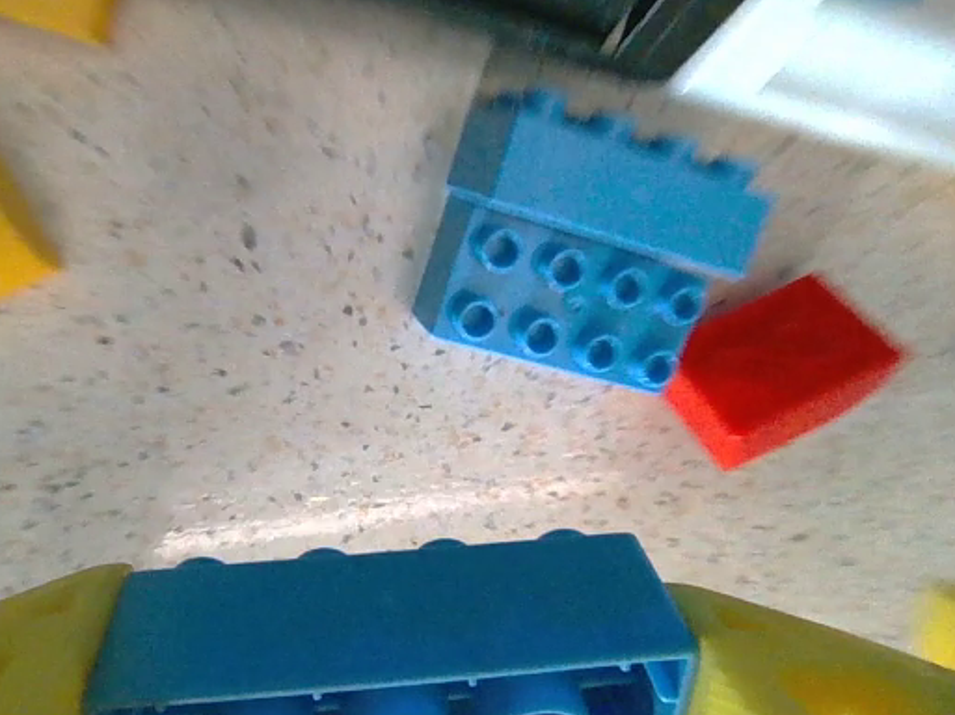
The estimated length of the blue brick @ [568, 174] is 0.068 m.
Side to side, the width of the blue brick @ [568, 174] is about 0.025 m.
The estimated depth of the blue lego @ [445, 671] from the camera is 0.078 m.
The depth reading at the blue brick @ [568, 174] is 0.145 m.
